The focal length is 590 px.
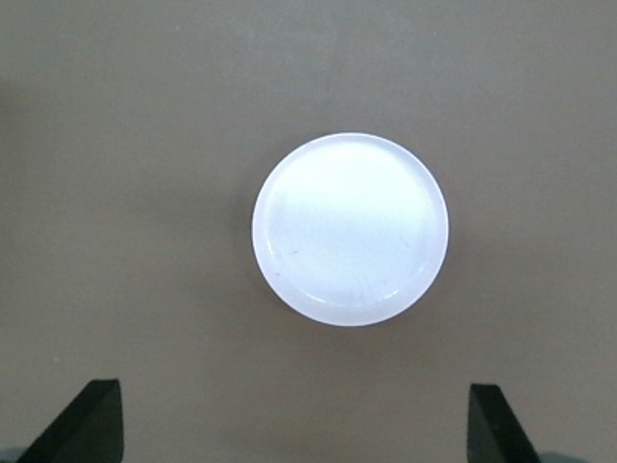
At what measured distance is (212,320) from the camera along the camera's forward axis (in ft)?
1.98

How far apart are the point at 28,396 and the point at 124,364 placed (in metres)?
0.11

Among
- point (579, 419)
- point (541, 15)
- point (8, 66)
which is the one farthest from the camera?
point (579, 419)

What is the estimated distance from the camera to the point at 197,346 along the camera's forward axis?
1.998 ft

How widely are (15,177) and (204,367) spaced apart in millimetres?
264

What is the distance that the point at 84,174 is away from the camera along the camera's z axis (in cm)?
58.3

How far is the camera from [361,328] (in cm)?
59.7

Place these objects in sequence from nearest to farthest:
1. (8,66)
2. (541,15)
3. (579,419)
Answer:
(541,15)
(8,66)
(579,419)

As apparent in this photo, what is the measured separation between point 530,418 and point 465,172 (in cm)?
26.2

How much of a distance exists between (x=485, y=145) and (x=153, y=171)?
1.061ft

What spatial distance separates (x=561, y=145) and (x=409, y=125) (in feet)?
0.49

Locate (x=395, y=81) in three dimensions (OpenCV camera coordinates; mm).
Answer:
(83, -144, 552)

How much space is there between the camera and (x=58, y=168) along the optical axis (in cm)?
58.3

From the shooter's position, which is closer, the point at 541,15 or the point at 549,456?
the point at 541,15

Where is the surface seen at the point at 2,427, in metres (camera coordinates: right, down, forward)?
(-0.312, 0.199, 0.635)

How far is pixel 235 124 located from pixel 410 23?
19.3 centimetres

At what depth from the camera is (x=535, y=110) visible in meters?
0.55

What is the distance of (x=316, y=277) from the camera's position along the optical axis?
0.58 meters

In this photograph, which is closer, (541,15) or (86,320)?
(541,15)

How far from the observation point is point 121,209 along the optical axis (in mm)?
588

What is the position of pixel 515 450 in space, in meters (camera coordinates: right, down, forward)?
(0.041, 0.043, 0.118)

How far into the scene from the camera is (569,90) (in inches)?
21.44
